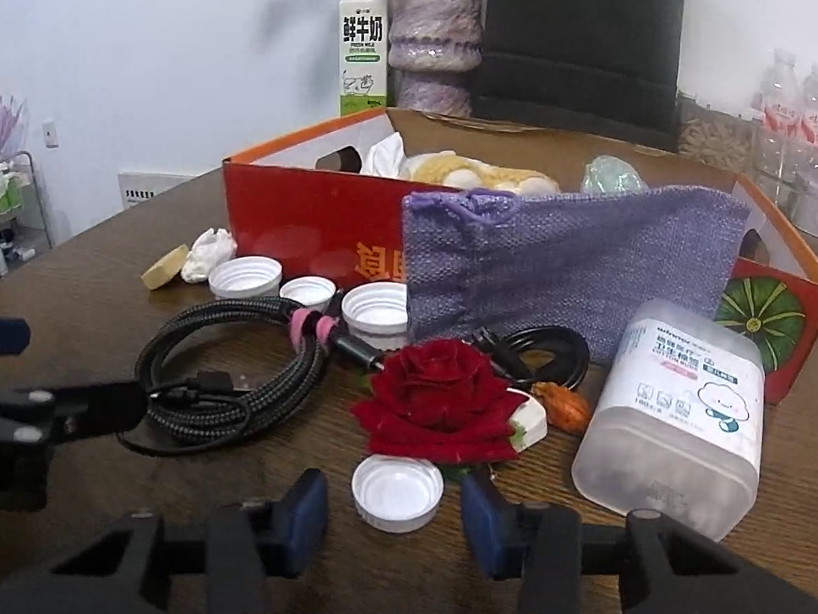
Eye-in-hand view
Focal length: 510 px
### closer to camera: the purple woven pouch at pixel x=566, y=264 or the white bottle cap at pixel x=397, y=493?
It's the white bottle cap.

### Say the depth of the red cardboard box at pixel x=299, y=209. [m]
Somewhere near 0.259 m.

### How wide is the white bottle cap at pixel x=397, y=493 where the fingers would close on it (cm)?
Somewhere near 2.9 cm.

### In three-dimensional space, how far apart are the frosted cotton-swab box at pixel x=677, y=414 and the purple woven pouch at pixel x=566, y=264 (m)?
About 0.081 m, straight-line.

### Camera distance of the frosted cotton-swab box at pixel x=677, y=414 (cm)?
Maybe 14.3 cm.

